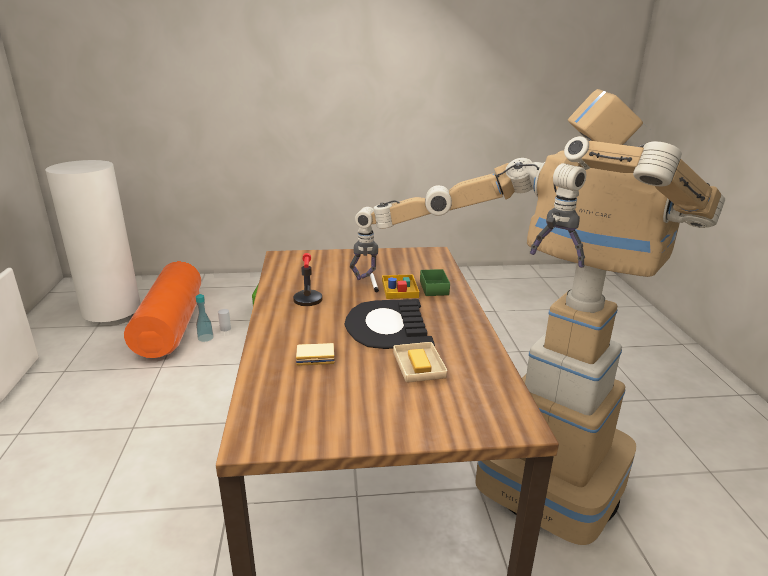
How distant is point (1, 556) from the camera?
1926 mm

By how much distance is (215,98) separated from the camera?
3602 millimetres

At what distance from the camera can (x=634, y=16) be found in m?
3.652

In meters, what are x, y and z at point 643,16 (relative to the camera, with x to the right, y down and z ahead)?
(1.718, -1.797, 3.658)

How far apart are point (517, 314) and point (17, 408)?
9.281 feet

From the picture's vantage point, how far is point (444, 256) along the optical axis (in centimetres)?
236.9

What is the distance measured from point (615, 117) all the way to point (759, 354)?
1983 mm

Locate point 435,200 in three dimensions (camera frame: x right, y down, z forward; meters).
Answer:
(0.177, -0.300, 1.897)

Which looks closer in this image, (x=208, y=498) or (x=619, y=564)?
(x=619, y=564)

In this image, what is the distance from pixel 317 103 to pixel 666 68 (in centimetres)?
225.6

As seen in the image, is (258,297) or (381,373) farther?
(258,297)

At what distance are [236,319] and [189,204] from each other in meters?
0.980

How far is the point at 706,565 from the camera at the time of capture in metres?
1.935

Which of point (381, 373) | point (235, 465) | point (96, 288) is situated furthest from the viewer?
point (96, 288)

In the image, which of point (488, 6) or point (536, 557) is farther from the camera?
point (488, 6)

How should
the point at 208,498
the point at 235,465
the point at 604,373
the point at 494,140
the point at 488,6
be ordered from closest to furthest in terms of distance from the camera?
the point at 235,465 < the point at 604,373 < the point at 208,498 < the point at 488,6 < the point at 494,140

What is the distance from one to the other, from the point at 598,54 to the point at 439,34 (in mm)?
1103

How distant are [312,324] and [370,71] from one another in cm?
238.5

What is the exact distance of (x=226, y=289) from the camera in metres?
3.878

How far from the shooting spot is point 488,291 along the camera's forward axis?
12.833ft

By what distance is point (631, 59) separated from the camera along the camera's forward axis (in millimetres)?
3768

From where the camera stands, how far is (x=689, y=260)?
3.356m

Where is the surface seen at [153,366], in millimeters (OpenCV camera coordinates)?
(-1251, 426, 3000)
